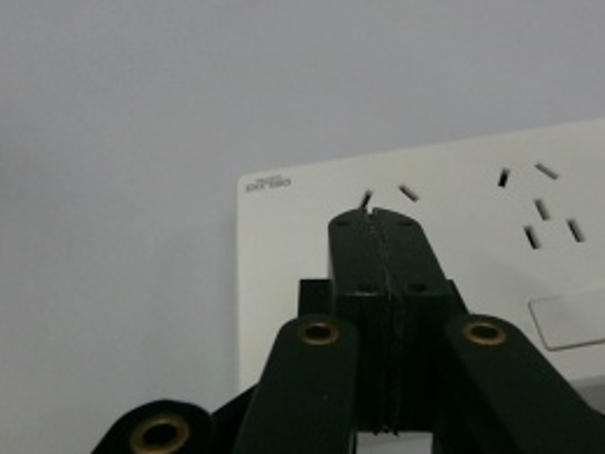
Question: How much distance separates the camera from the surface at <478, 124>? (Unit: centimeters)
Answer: 20.5 centimeters

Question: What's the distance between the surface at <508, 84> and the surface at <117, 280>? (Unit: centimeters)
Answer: 18.0 centimeters

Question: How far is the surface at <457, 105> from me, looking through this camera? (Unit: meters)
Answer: 0.214 meters

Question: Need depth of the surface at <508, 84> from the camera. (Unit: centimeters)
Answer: 21.7 centimeters

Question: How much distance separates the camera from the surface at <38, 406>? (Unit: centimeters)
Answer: 16.0 centimeters

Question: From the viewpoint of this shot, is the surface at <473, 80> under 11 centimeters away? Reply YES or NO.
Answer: NO

